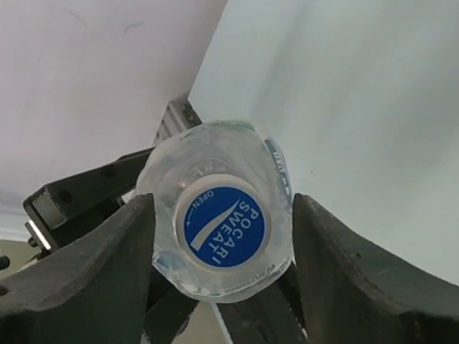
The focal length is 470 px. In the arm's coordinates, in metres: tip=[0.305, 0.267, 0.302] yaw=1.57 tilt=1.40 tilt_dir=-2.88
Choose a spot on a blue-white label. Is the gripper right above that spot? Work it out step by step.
Blue-white label: at (223, 223)
Spot straight below the gripper: (223, 201)
Error right in the image: about 0.003 m
Error up in the image: about -0.008 m
Image right, in the arm's axes = (cos(yaw), sin(yaw)) = (cos(1.57), sin(1.57)) = (0.001, 1.000)
Image up, in the arm's axes = (-sin(yaw), cos(yaw)) = (-1.000, 0.001)
Move = error right * image right + error up * image up = 0.003 * (0.001, 1.000) + (-0.008) * (-1.000, 0.001) = (0.008, 0.003) m
New position = tip + move = (0.305, 0.267) + (0.008, 0.003) = (0.313, 0.270) m
Distance to move = sqrt(0.008^2 + 0.003^2) = 0.009 m
Lined up (within 0.02 m)? 0.009 < 0.02, so yes
